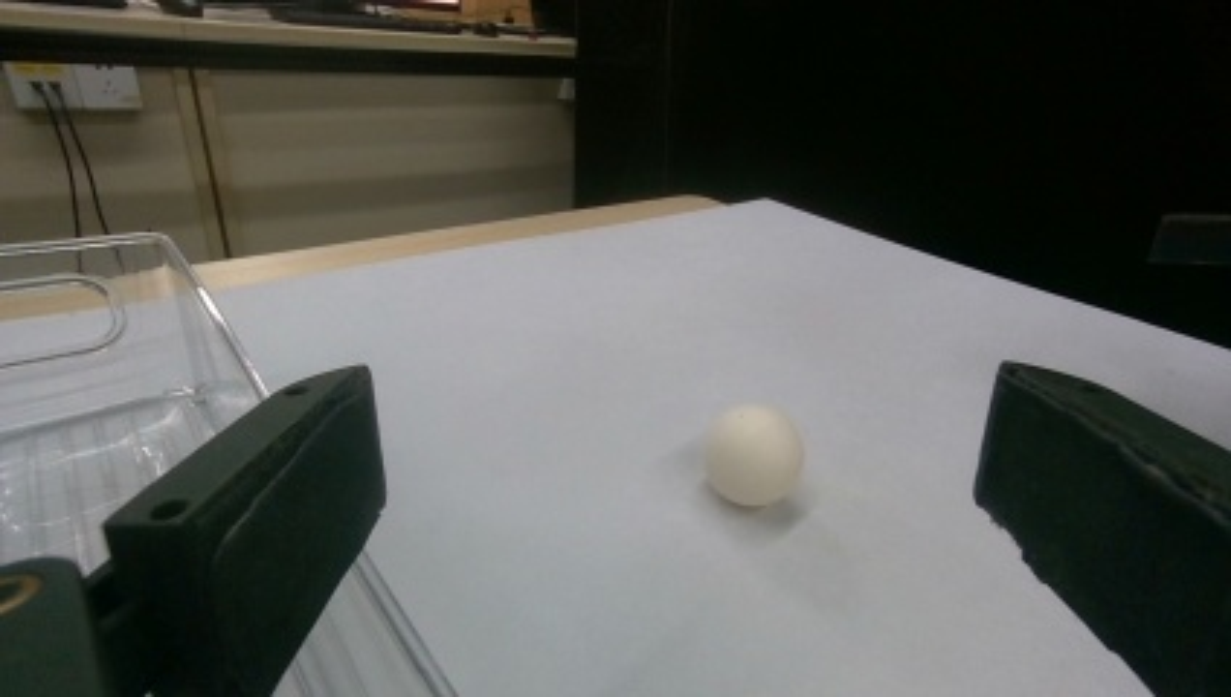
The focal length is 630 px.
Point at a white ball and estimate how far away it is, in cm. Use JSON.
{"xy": [753, 445], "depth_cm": 23.5}
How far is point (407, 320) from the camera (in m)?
0.362
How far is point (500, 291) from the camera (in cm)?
40.9
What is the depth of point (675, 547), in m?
0.232
